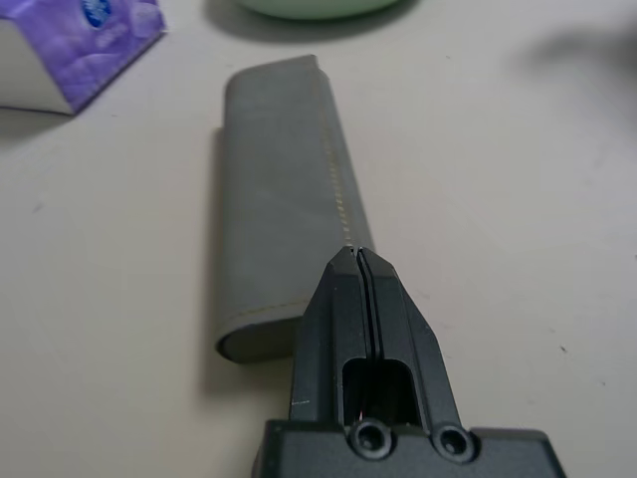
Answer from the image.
Question: How much further from the camera does the spot at 89,118 appear to be than the spot at 89,326? Measure in inches.
Answer: 3.5 in

Question: How far is the spot at 123,59 to the spot at 89,326? Measure in inches.
Answer: 8.2 in

Question: The spot at 123,59 and the spot at 165,244: which is further from the camera?
Answer: The spot at 123,59

Question: As seen in the photo, which lies farther from the camera: the spot at 165,464 or the spot at 583,50?
Answer: The spot at 583,50

